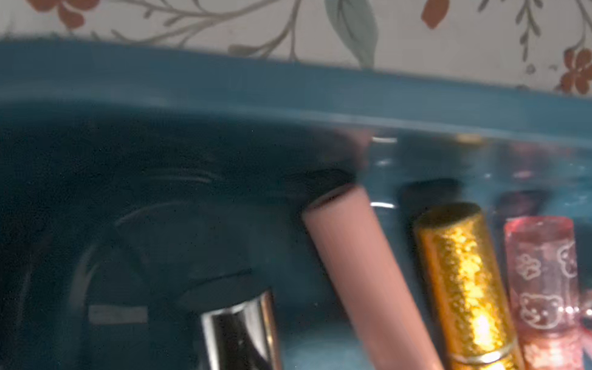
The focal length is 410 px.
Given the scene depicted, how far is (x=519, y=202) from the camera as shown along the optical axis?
0.350 feet

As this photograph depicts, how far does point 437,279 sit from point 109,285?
0.080m

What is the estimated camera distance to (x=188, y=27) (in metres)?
0.106

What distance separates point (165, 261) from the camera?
0.335 feet

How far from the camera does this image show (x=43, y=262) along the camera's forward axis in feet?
0.320

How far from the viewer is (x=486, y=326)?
9.3cm

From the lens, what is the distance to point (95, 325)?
0.333 ft

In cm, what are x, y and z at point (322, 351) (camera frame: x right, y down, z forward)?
(0.7, 4.3, 10.9)

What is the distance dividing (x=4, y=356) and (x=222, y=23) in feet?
0.295

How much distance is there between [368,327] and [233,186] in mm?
45

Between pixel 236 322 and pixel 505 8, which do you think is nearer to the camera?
pixel 236 322

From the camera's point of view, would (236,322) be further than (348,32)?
No

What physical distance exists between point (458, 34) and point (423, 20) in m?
0.011

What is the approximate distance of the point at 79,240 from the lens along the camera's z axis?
0.324ft

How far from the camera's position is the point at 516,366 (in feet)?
0.316

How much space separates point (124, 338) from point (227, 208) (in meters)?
0.040

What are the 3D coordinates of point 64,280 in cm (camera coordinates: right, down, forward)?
(-5.4, 2.1, 9.9)

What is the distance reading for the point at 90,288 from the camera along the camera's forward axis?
101mm

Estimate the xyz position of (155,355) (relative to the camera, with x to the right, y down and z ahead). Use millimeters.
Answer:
(-35, 41, 104)
